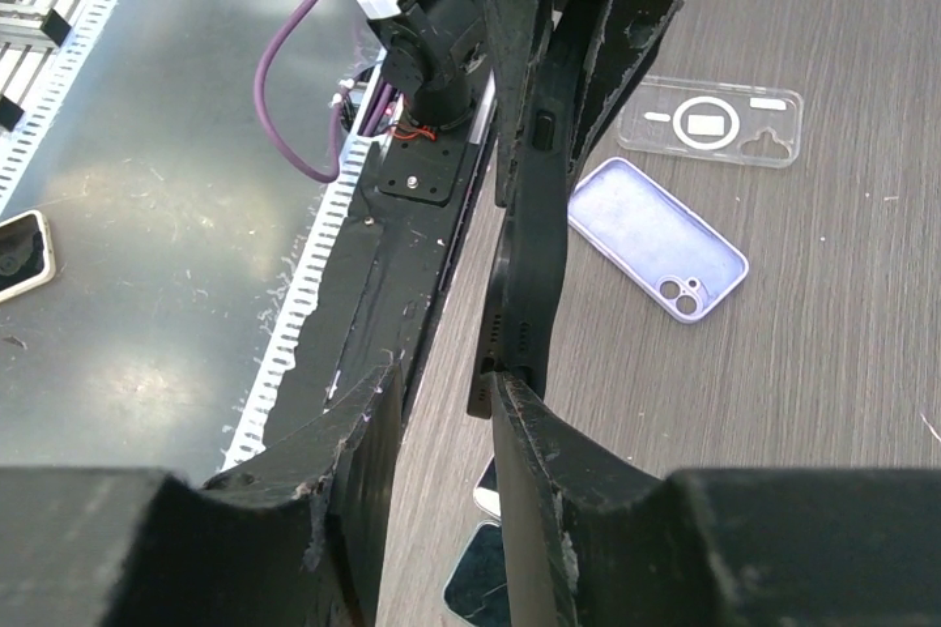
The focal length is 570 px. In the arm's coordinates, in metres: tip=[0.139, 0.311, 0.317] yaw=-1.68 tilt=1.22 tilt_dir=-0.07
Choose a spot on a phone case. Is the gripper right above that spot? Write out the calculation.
Phone case: pixel (682, 261)
Spot straight below the gripper: (493, 466)
Error right in the picture ≈ 0.159 m
Error up in the picture ≈ 0.162 m
Picture right, in the arm's axes = (cos(yaw), sin(yaw)) = (cos(-1.68), sin(-1.68)) = (-0.109, -0.994)
Picture up, in the arm's axes = (-sin(yaw), cos(yaw)) = (0.994, -0.109)
Move = error right · picture right + error up · picture up = 0.159 · (-0.109, -0.994) + 0.162 · (0.994, -0.109) = (0.144, -0.176) m
New position = tip + move = (0.139, 0.311) + (0.144, -0.176) = (0.283, 0.135) m
Length of the move = √(0.144² + (-0.176)²) = 0.227 m
Lined up (within 0.02 m)? 0.227 ≥ 0.02, so no
